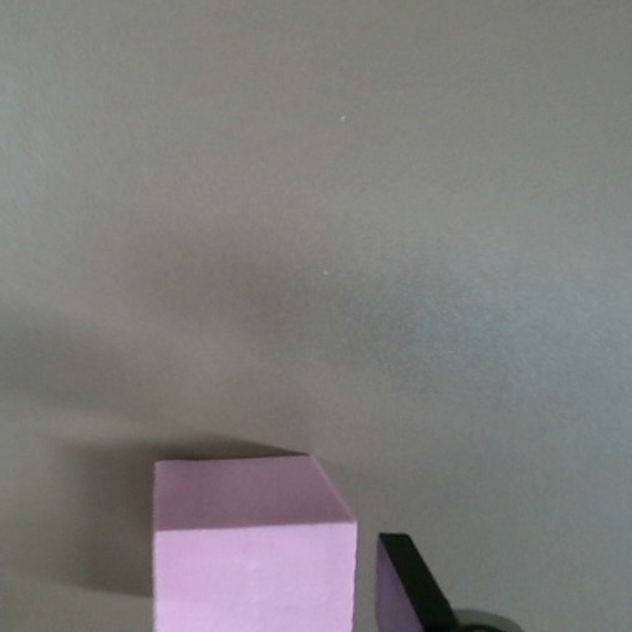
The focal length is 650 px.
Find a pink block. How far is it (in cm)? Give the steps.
Position in the image: (251, 597)
Endpoints: (152, 581), (355, 581)
Apparent size = 355 − 152 = 203 px
Physical size ≈ 6.2 cm
Distance from the camera = focal length × physical size / apparent size = 650 × 6.2 / 203 = 19.9 cm
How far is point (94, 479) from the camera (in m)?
0.25
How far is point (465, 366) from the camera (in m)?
0.25
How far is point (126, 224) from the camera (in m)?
0.23
